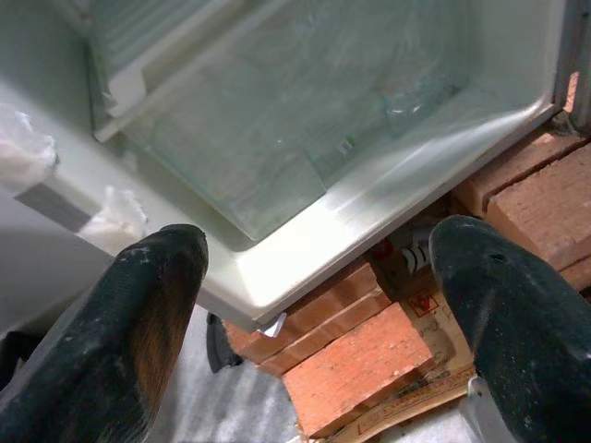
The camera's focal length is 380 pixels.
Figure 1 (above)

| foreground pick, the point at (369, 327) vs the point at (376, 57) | the point at (376, 57) |
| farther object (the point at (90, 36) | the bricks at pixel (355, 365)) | the bricks at pixel (355, 365) |
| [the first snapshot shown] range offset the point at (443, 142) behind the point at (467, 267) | 39.1cm |
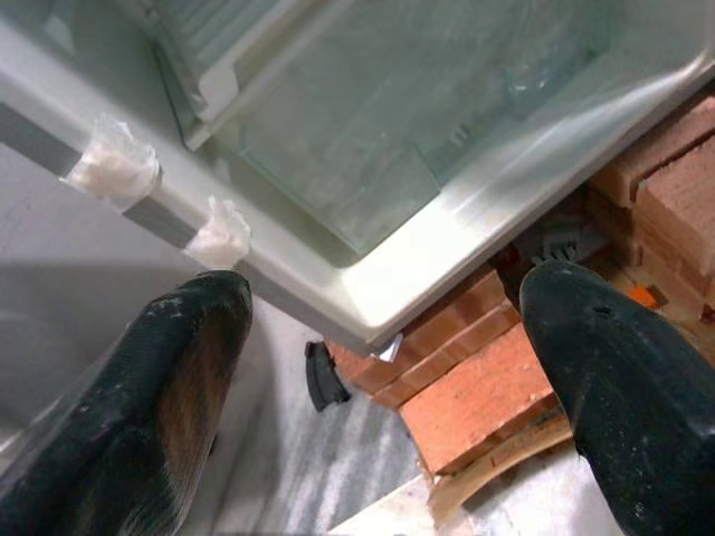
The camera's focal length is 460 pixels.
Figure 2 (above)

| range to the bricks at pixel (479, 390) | 61.6cm |
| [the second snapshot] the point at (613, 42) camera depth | 48.5cm |
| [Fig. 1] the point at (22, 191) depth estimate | 24.6cm |
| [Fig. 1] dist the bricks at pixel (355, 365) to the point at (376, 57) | 43.6cm |
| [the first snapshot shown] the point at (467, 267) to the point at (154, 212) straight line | 33.2cm |
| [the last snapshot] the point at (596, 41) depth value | 48.8cm |
